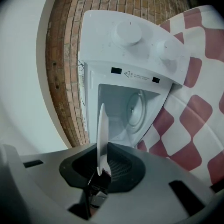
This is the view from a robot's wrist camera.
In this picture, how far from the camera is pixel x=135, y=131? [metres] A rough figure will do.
0.28
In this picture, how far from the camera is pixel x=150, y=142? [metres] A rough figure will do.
0.25
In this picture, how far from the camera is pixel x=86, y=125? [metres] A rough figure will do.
0.21
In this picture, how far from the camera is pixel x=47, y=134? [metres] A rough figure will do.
0.61
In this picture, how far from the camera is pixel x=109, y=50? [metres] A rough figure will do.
0.08
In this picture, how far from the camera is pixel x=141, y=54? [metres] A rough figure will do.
0.08
